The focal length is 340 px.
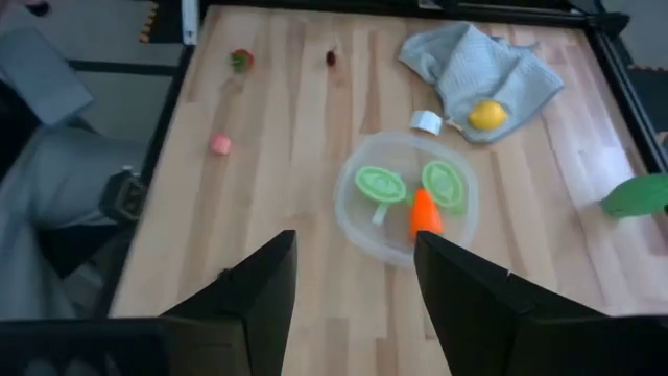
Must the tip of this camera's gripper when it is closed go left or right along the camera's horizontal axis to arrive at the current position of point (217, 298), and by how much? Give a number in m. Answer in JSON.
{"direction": "left", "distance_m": 0.032}

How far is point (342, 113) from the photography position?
1.780 feet

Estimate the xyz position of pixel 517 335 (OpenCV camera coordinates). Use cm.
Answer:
(3.3, 2.6, 6.0)

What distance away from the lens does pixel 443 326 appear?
0.089 metres

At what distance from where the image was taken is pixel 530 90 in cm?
55.1

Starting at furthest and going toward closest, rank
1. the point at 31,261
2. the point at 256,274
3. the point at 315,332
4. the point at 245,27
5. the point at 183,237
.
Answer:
the point at 245,27
the point at 31,261
the point at 183,237
the point at 315,332
the point at 256,274

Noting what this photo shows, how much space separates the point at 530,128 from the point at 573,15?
0.987 ft

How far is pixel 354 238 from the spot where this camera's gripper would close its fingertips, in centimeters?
32.7

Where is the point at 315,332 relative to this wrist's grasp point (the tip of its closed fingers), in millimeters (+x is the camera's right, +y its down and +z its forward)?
(-31, 153, 293)

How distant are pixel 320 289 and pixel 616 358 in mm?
395

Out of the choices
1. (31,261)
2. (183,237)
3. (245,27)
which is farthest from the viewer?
(245,27)

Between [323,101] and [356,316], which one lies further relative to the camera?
[323,101]

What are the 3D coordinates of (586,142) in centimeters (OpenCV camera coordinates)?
(40.3, -7.0, 53.8)

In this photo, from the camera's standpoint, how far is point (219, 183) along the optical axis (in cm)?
47.6

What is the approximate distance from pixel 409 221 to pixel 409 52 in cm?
31.8

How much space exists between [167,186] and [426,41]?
19.06 inches

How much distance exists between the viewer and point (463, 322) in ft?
0.254

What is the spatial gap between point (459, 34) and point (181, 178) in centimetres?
49.7

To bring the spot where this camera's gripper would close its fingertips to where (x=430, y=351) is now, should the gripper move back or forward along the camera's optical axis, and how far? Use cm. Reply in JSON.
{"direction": "forward", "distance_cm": 28.4}

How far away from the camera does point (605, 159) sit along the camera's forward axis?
52.5 centimetres

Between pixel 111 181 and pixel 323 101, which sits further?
pixel 323 101

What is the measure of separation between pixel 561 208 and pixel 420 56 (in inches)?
12.70

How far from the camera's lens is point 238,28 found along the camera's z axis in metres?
0.619

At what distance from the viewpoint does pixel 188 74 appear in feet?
1.850

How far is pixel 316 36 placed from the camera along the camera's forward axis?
2.036 ft

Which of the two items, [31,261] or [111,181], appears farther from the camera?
[31,261]

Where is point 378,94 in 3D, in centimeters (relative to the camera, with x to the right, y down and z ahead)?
(7.5, -15.2, 56.3)
